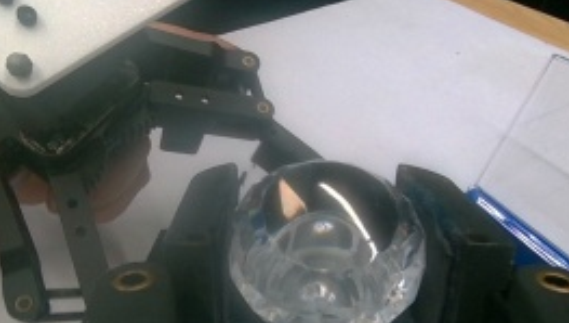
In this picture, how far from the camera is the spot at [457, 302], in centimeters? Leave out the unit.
7.7
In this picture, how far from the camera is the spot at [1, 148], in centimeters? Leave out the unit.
14.8
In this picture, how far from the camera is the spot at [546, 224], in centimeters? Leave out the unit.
27.5
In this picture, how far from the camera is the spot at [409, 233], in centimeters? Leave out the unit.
8.5
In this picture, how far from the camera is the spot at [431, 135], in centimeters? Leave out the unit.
34.7
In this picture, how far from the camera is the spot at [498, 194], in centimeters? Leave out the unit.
29.5
